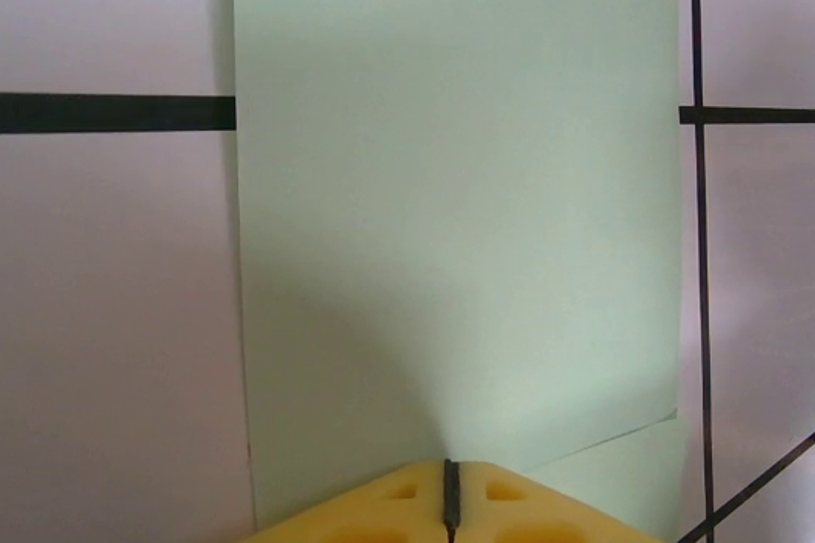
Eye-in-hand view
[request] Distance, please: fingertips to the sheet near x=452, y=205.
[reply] 4 cm.
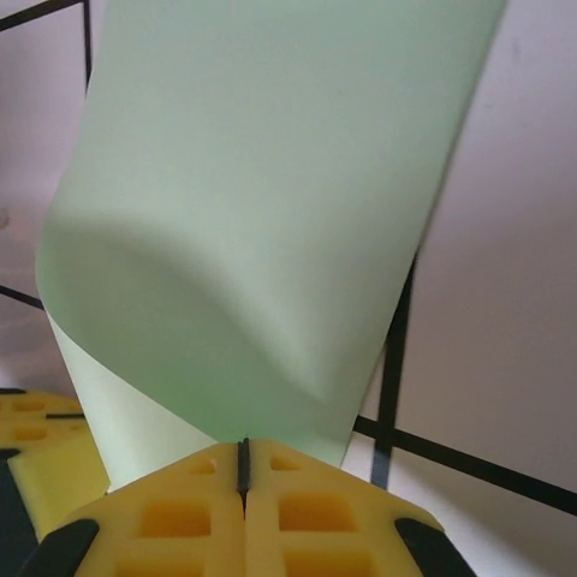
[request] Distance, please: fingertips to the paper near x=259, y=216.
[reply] 5 cm.
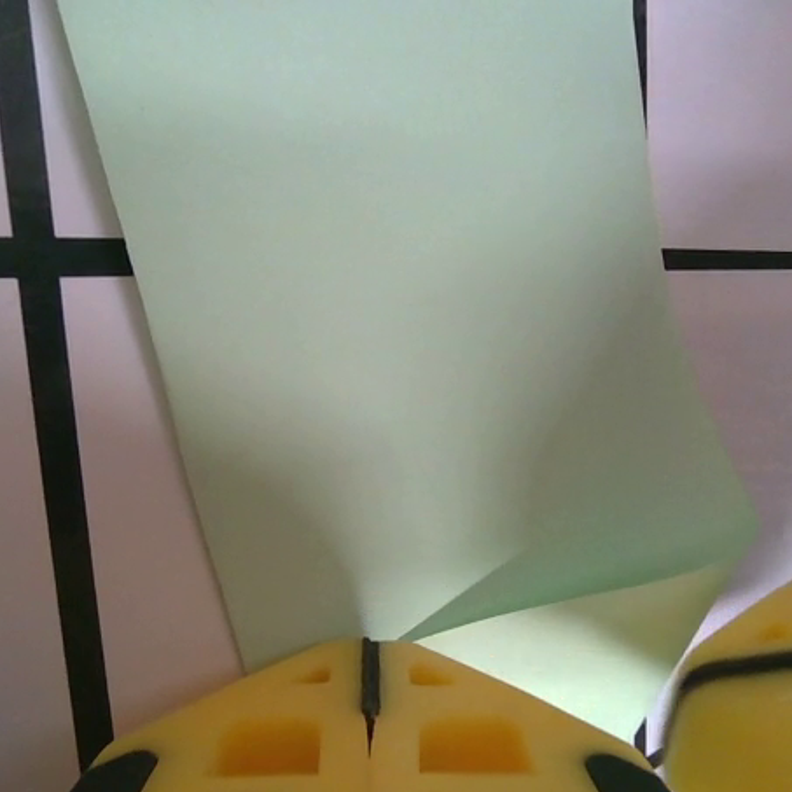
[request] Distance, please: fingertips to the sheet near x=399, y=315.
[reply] 5 cm.
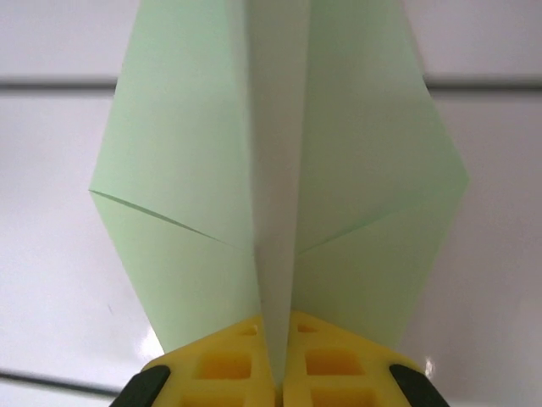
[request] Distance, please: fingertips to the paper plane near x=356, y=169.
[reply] 5 cm.
